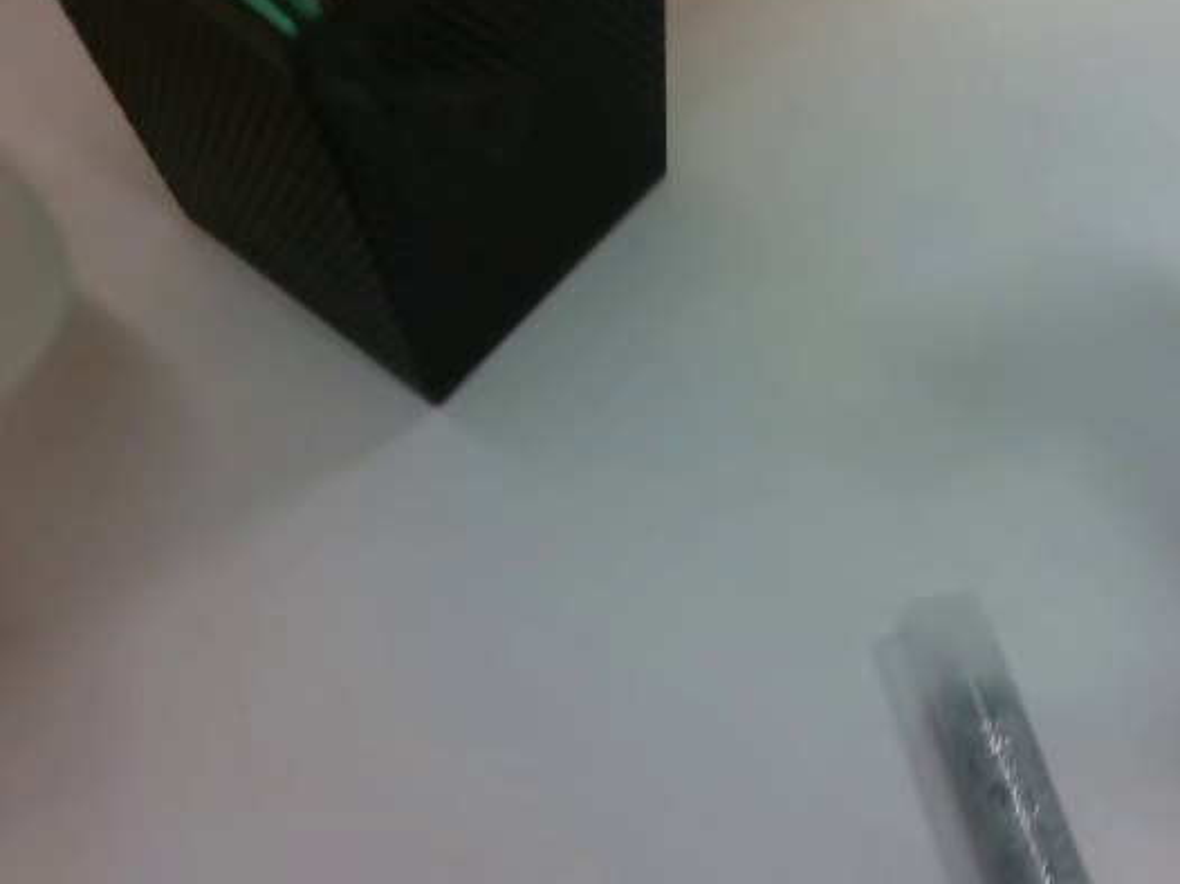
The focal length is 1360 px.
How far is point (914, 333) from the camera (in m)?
0.27
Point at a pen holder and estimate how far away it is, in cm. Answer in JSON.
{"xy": [416, 160], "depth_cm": 20.3}
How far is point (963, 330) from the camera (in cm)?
27.1
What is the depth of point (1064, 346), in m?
0.27
